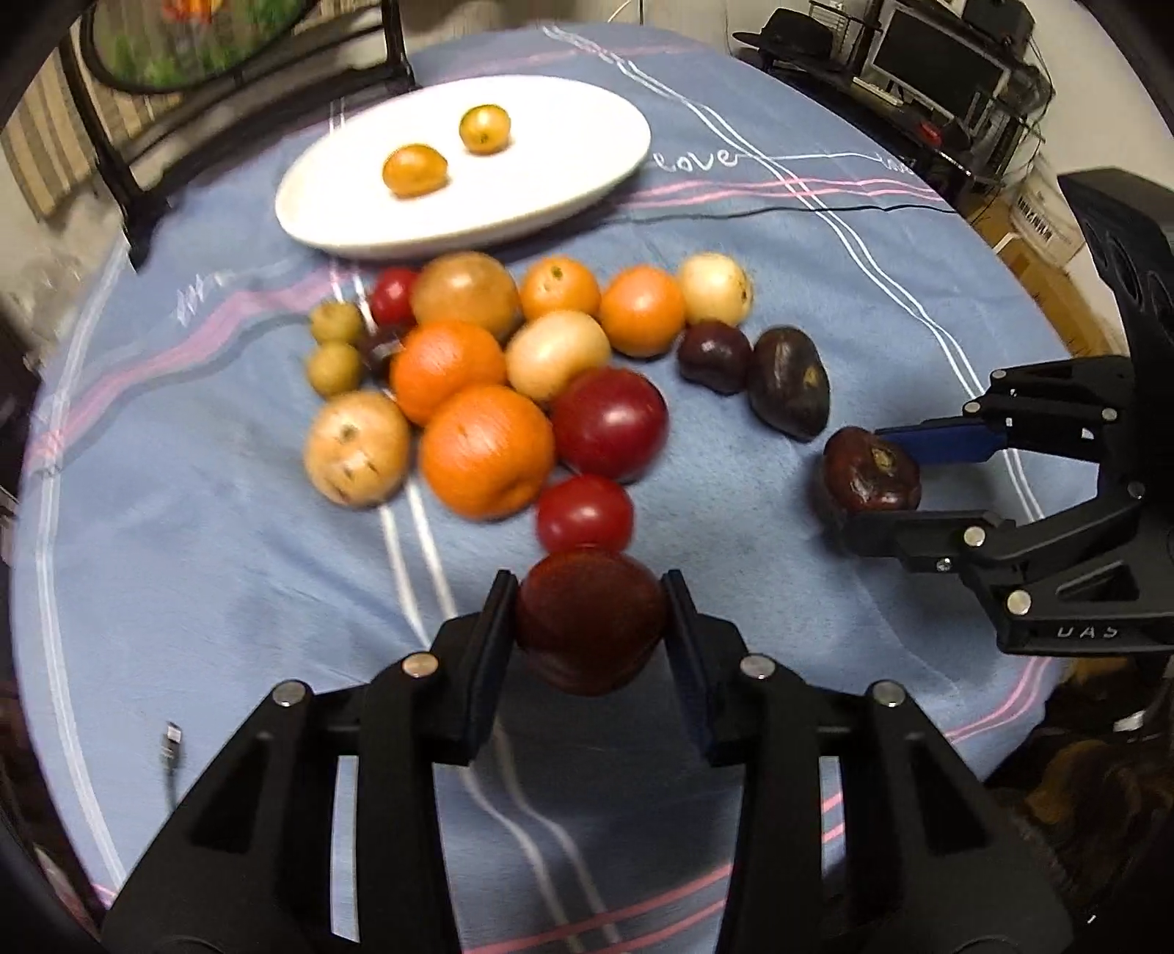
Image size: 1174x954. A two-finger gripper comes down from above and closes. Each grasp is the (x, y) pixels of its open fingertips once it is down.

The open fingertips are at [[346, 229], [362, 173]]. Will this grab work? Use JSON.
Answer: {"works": false, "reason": "misses"}

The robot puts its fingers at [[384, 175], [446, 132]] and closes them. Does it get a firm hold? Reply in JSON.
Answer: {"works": false, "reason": "misses"}

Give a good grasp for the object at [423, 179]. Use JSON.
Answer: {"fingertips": [[355, 198], [482, 164]]}

